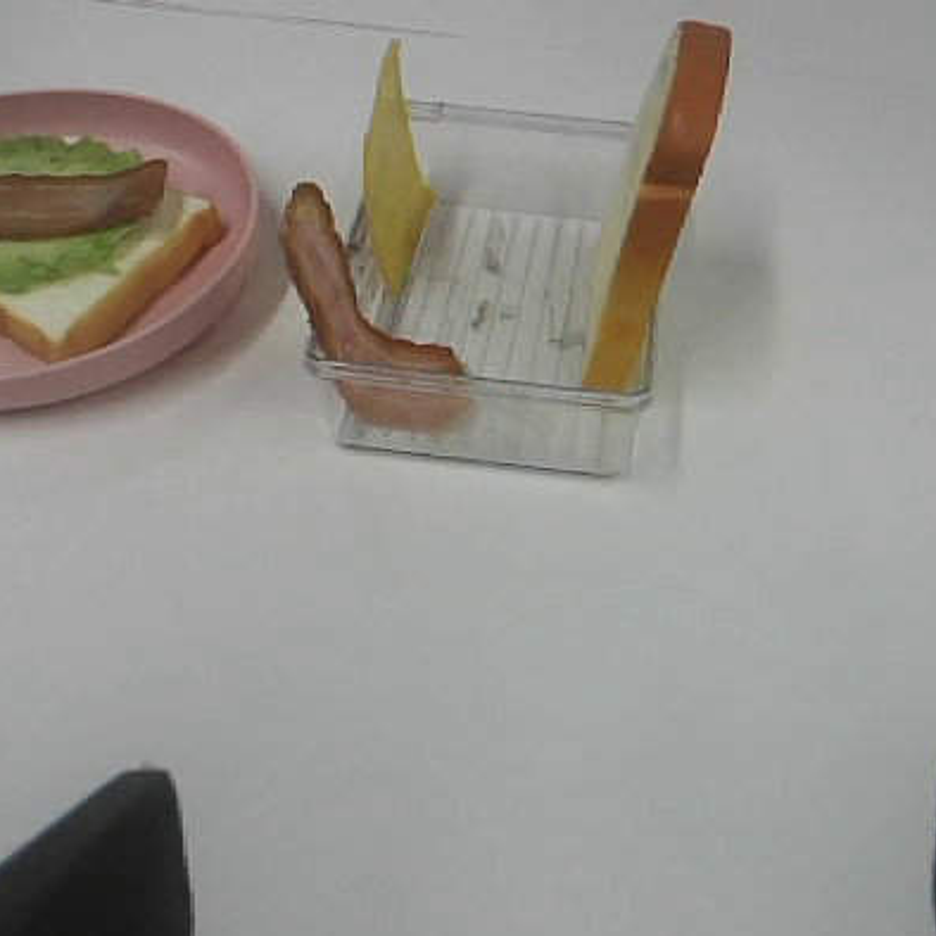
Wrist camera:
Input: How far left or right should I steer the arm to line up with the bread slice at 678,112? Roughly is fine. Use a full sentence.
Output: The lateral offset of the bread slice at 678,112 from the gripper fingertips is 54 mm to the right.
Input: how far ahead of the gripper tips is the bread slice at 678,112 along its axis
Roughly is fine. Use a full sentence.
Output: Only counting the approach direction, the bread slice at 678,112 is forward of the fingertip plane by 339 mm.
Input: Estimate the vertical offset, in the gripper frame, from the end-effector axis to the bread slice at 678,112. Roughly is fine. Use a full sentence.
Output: To line the gripper up with the bread slice at 678,112 in its own frame, it must move 59 mm up.
